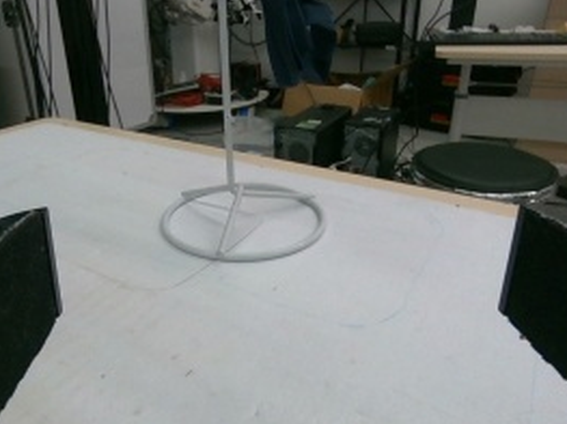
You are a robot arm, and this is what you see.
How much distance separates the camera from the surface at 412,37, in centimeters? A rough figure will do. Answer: Relative to the camera, the surface at 412,37 sits at a depth of 300 cm.
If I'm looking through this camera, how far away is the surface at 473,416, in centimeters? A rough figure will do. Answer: The scene depth at the surface at 473,416 is 22 cm.
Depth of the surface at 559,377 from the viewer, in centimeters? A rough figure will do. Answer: The distance between the lens and the surface at 559,377 is 25 cm.
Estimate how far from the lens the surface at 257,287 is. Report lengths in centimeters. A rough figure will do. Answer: By my estimate, the surface at 257,287 is 31 cm from the camera.
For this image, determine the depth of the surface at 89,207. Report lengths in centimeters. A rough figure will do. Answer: The surface at 89,207 is at a depth of 41 cm.
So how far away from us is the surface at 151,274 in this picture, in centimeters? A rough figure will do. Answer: The photo places the surface at 151,274 at a depth of 32 cm.
